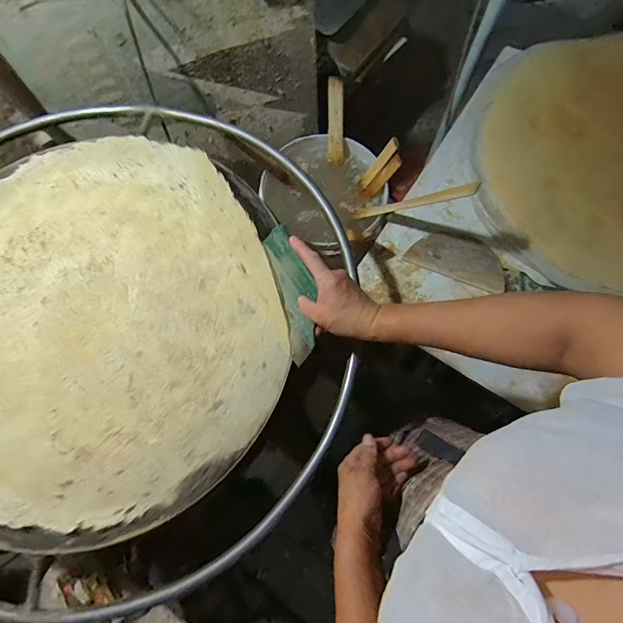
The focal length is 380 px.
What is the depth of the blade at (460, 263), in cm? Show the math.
Endpoints: (404, 253), (505, 290)
Real size ≈ 22.7 cm
Apparent size = √((505 − 404)² + (290 − 253)²) = 108 px
Distance = focal length × real size ÷ apparent size = 380 × 22.7 ÷ 108 = 79.9 cm
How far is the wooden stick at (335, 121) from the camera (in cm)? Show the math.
Endpoints: (336, 77), (335, 165)
Real size ≈ 20.0 cm
Apparent size = √((336 − 335)² + (165 − 77)²) = 88 px
Distance = focal length × real size ÷ apparent size = 380 × 20.0 ÷ 88 = 86.4 cm
